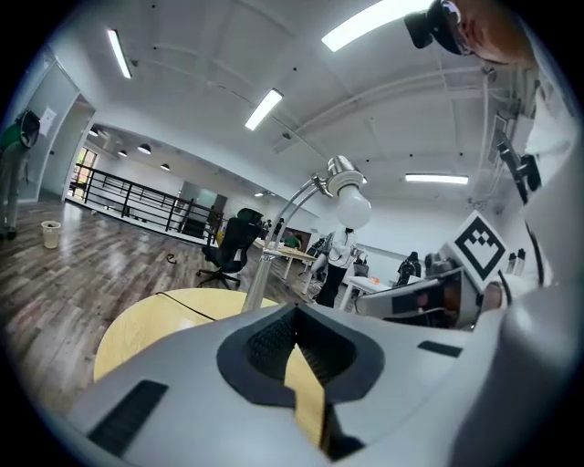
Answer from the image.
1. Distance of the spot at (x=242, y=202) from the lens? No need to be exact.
6.0 m
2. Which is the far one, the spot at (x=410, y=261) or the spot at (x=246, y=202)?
the spot at (x=246, y=202)
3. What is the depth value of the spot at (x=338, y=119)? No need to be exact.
2.2 m
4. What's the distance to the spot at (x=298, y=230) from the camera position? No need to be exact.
6.1 m
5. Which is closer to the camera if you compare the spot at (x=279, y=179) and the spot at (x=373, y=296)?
the spot at (x=373, y=296)
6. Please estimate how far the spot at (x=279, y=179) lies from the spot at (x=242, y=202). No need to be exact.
2.6 m
